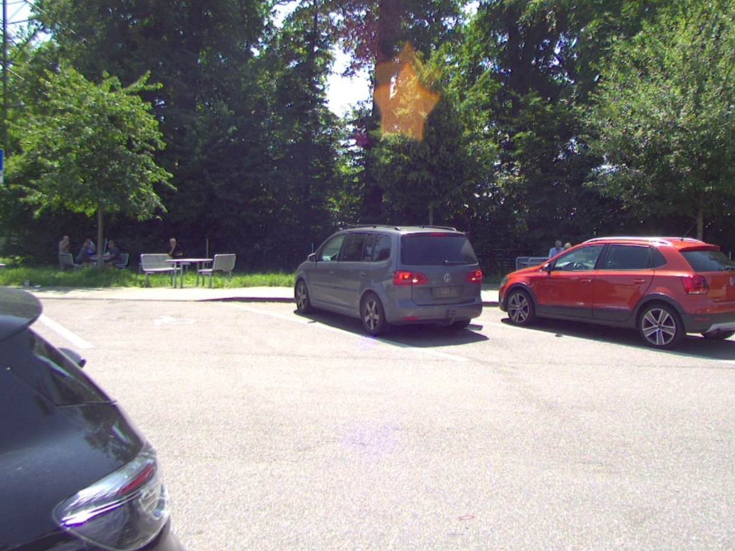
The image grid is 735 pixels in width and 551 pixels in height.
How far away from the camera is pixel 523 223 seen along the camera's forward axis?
25.4 metres

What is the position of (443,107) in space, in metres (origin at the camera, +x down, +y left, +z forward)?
(-4.93, -2.31, 18.41)

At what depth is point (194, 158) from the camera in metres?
24.8

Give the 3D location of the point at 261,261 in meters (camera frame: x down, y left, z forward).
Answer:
(-0.67, 5.12, 29.31)

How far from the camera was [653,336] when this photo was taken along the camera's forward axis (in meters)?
8.48

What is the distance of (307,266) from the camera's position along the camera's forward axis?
11.2 metres

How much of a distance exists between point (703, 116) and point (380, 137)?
886cm

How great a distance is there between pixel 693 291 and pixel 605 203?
16365mm

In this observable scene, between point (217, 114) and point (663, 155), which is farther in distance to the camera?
point (217, 114)

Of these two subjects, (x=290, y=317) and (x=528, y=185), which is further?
(x=528, y=185)

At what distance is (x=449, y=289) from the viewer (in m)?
9.01

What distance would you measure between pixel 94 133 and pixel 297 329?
426 inches

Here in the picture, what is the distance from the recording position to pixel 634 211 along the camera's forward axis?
1920 centimetres

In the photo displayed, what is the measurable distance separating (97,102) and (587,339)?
15521 millimetres

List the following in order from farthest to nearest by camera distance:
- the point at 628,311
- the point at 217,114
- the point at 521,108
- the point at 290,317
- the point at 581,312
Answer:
the point at 521,108, the point at 217,114, the point at 290,317, the point at 581,312, the point at 628,311

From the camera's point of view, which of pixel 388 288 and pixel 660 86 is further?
pixel 660 86

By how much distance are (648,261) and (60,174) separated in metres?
15.5

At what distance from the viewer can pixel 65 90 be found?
57.2ft

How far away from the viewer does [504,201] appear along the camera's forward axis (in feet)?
80.6

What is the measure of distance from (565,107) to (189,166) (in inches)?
626

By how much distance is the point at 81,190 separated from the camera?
18312 millimetres

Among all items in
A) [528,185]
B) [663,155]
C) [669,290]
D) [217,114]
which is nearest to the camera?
[669,290]

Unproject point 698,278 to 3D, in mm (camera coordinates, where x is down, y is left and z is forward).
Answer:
(24, -4328, 8076)
